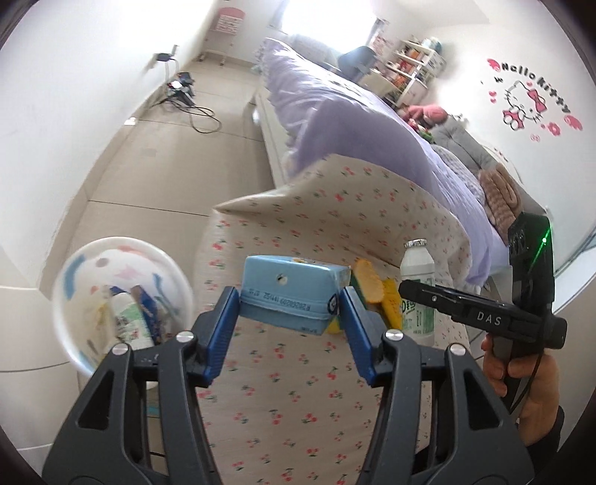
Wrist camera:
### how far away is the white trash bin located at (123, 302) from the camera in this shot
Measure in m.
0.252 meters.

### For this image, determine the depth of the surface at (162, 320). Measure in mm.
328 millimeters.

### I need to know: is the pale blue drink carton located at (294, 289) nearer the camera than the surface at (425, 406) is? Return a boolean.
True

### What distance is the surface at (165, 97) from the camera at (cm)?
103.8 centimeters.

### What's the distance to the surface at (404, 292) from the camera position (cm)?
18.8 centimeters.

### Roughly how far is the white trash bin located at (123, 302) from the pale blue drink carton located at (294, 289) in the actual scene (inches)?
11.3 inches.

